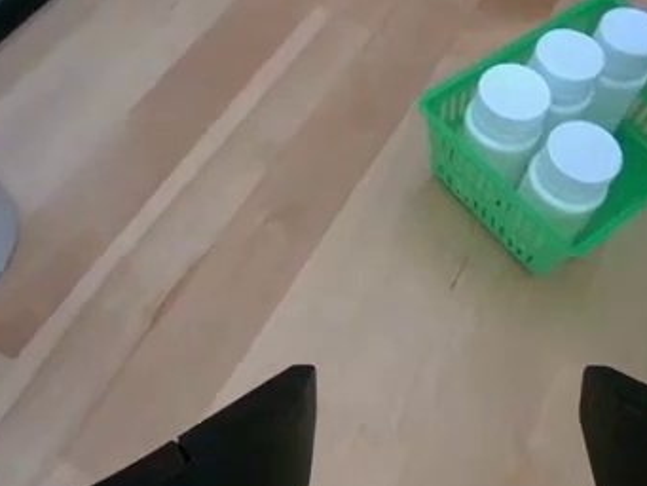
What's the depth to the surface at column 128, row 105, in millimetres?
386

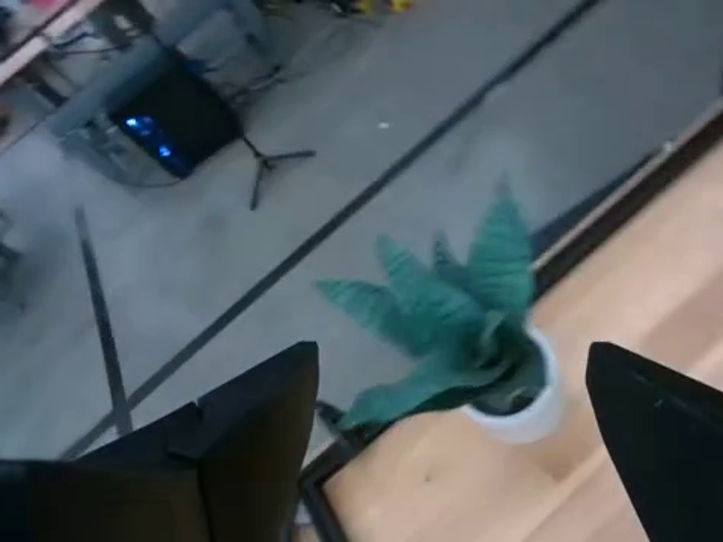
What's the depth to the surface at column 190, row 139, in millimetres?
2689

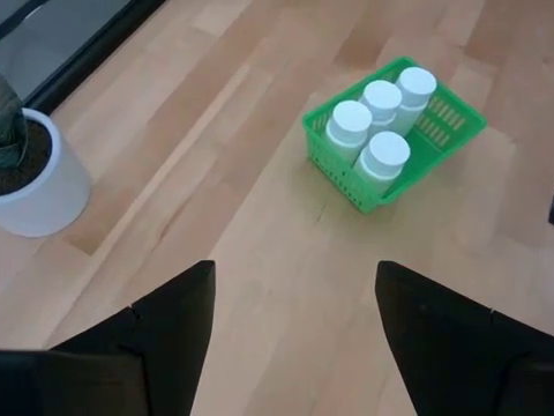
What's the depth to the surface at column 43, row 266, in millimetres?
329

